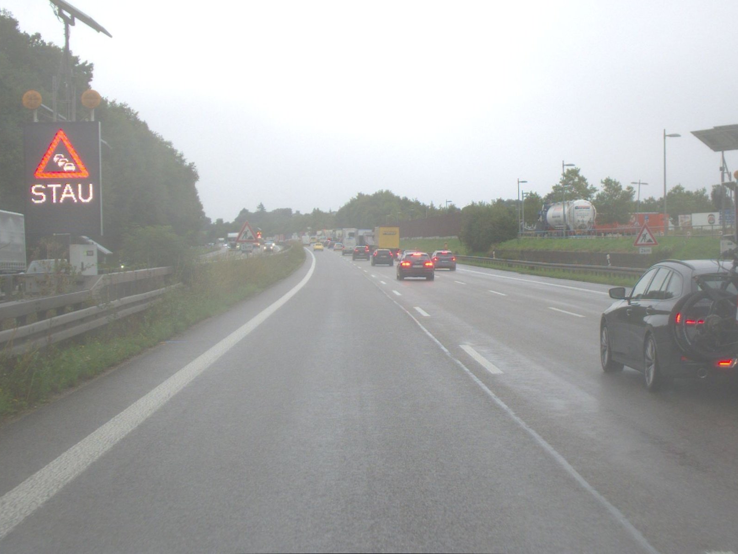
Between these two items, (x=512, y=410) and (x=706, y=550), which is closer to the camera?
(x=706, y=550)

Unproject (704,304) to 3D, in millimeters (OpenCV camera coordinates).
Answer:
(3130, 260, 14772)

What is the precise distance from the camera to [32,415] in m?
14.9

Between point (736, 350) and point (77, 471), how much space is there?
679 cm

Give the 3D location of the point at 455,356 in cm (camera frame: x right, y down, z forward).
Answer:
(130, 118, 2372)

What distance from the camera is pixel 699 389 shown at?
15.2 m

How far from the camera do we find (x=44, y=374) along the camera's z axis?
15.9 m

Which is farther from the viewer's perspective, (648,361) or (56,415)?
(648,361)

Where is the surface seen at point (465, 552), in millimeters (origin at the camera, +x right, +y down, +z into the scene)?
(498, 1416, 8190)

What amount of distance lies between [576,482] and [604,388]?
7509mm

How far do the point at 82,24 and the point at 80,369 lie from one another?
13.1 metres

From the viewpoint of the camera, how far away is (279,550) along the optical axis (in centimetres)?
822

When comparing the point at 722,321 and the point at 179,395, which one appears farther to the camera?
the point at 179,395

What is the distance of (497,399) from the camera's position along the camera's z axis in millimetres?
16848

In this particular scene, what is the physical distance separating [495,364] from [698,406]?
6.80 meters

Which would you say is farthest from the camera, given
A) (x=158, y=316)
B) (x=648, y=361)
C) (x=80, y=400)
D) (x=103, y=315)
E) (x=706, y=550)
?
(x=158, y=316)

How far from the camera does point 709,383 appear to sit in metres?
15.2

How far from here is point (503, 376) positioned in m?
19.8

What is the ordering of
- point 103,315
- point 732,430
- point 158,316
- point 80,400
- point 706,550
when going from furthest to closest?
point 158,316 > point 103,315 > point 80,400 > point 732,430 > point 706,550

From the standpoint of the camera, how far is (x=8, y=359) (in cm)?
1544

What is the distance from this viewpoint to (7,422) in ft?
45.6

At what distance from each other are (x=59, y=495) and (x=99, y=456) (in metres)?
1.91

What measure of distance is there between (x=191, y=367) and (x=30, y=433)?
761 cm
